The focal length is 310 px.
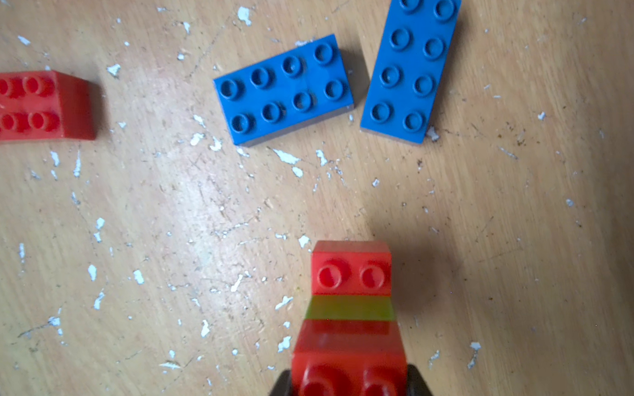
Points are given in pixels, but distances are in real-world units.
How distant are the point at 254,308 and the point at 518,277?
0.154 m

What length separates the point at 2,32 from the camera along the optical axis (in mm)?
189

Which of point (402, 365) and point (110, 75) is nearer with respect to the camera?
point (402, 365)

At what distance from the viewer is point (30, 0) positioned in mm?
185

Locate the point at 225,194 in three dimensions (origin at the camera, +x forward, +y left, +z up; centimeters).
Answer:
(18.1, 5.2, 0.2)

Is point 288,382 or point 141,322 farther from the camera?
point 141,322

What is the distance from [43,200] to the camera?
0.642 ft

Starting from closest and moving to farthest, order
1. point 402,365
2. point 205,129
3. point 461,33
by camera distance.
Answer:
1. point 402,365
2. point 461,33
3. point 205,129

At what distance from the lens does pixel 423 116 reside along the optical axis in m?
0.142

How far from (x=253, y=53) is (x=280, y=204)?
7.8 cm

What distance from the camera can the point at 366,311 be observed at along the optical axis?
105 mm

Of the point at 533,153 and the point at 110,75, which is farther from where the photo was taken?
the point at 110,75

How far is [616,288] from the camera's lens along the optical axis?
0.157 metres

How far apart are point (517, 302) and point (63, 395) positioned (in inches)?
11.44

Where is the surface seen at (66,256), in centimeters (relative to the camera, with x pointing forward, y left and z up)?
(19.8, 15.2, -3.4)

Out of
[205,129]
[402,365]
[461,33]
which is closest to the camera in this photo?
[402,365]

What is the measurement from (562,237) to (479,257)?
4.5 cm

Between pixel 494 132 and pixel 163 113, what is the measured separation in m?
0.182

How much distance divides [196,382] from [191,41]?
0.619ft

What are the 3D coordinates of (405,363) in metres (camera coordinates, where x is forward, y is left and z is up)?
(0.080, -0.024, -0.042)

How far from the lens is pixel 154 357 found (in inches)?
7.75

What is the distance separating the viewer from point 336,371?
0.263 ft

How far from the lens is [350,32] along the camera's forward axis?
0.163 metres
